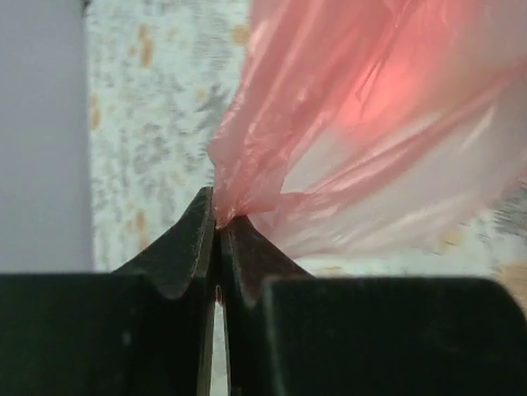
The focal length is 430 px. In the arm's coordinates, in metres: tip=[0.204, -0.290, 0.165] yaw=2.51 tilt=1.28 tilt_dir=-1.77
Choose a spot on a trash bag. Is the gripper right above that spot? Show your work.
Trash bag: pixel (396, 67)
Where the gripper would land: (442, 208)
Error right in the image ≈ -0.012 m
Error up in the image ≈ 0.081 m
Image right, in the arm's axes = (cos(yaw), sin(yaw)) = (cos(2.51), sin(2.51)) = (-0.807, 0.590)
Image up, in the arm's axes = (-sin(yaw), cos(yaw)) = (-0.590, -0.807)
Move = error right · image right + error up · image up = -0.012 · (-0.807, 0.590) + 0.081 · (-0.590, -0.807) = (-0.038, -0.072) m
Target = tip + move = (0.204, -0.290) + (-0.038, -0.072) = (0.166, -0.362) m
Length of the move = √((-0.038)² + (-0.072)²) = 0.081 m
Lined up (within 0.02 m)? 0.081 ≥ 0.02, so no
